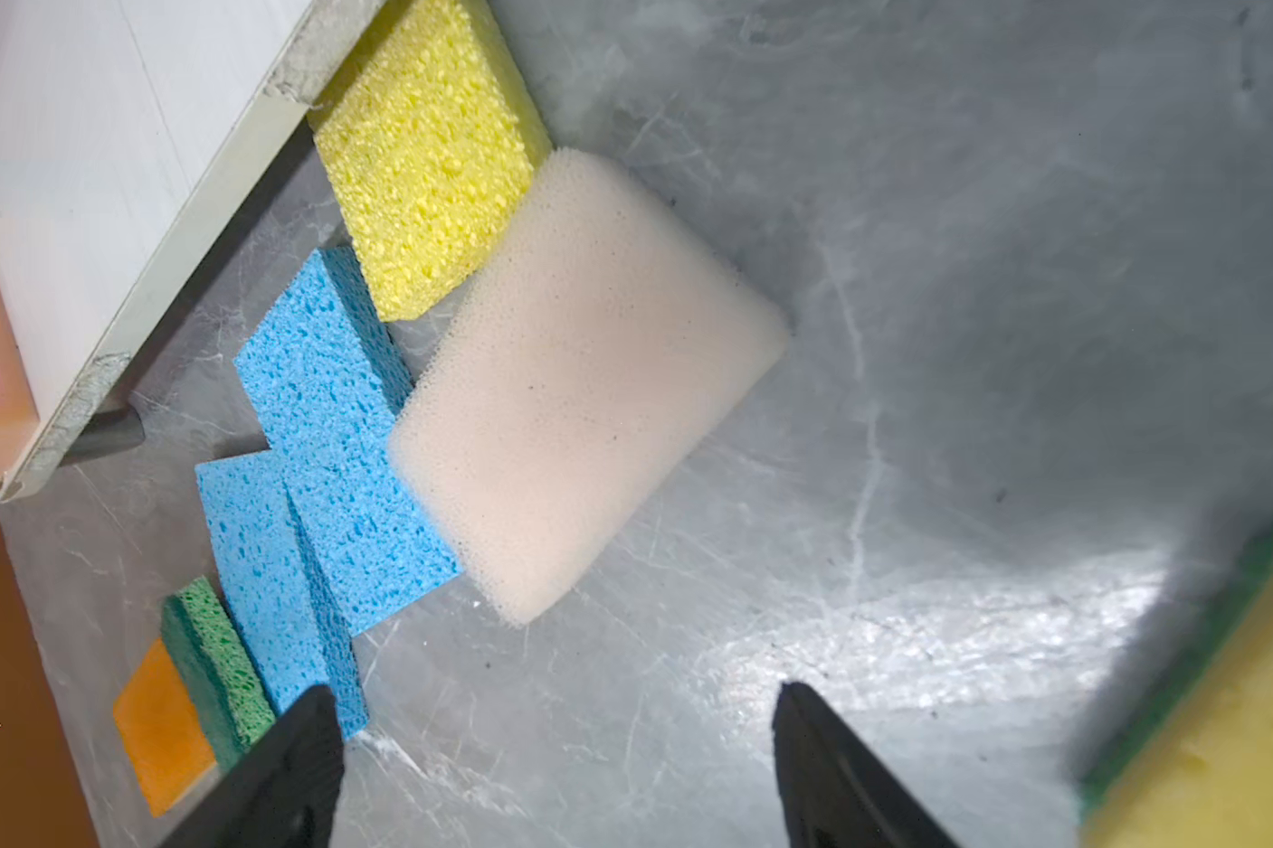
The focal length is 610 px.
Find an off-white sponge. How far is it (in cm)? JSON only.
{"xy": [609, 341], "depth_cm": 14.8}
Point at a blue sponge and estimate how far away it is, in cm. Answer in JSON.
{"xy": [319, 367], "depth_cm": 22.9}
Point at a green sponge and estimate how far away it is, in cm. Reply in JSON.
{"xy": [199, 635], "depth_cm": 28.4}
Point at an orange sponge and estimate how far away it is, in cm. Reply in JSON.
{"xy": [169, 751], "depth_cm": 34.7}
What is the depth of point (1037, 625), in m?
0.13
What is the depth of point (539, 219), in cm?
15.4
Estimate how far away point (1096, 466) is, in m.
0.12
